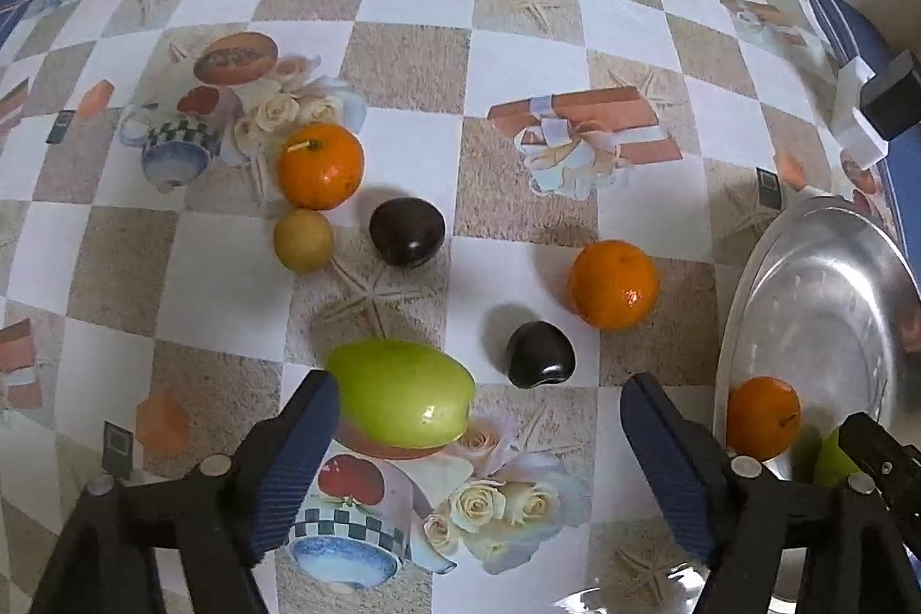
Which side of the orange seen at (613, 280) needs a block so the small yellow-brown round fruit seen at (303, 234) can't slide sideways into it, right or left, from the camera's view?
Answer:
Left
Which direction, right or left, is a sideways-moving arm going if it passes over the orange seen at (613, 280) before the dark round fruit seen at (406, 228)?
Answer:
Left
If something struck the small yellow-brown round fruit seen at (303, 234) on its left as seen in the photo, would the small yellow-brown round fruit seen at (303, 234) move toward the middle or the edge of the frame?
Answer:
The middle
